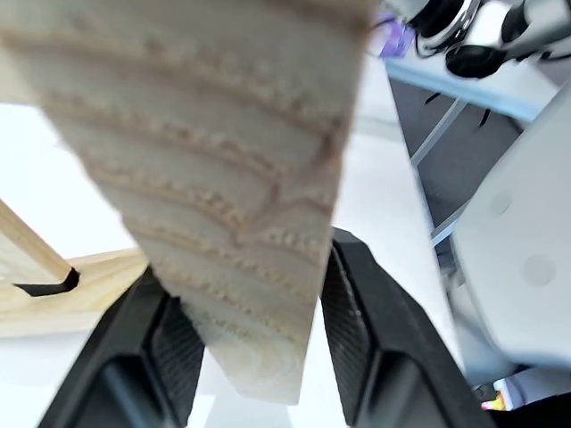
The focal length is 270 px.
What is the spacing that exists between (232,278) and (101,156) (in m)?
0.034

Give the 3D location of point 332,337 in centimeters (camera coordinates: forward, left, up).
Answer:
(6.8, -1.3, -2.9)

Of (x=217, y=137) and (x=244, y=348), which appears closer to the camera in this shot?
(x=217, y=137)

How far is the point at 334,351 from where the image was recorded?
6.7 centimetres

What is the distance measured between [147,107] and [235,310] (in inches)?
1.83

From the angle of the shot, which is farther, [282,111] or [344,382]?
[344,382]

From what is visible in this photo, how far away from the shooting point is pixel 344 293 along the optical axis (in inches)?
2.38

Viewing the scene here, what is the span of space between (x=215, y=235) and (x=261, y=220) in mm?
10

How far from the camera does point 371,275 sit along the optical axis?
2.45 inches

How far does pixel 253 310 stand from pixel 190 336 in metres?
0.016

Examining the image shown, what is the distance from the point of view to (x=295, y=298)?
2.49 inches

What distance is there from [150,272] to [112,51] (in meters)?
0.045

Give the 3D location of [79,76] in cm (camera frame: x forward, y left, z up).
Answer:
(3.8, 2.8, 2.1)

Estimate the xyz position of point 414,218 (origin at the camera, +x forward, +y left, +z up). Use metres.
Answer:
(0.345, -0.170, 0.006)

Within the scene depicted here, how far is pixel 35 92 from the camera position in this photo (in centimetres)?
4.0

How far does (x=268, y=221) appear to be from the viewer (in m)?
0.053

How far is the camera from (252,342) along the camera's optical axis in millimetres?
74

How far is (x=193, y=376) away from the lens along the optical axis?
0.215ft

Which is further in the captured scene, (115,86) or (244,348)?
(244,348)

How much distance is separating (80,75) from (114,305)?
0.045 m

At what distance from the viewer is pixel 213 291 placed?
2.42 inches
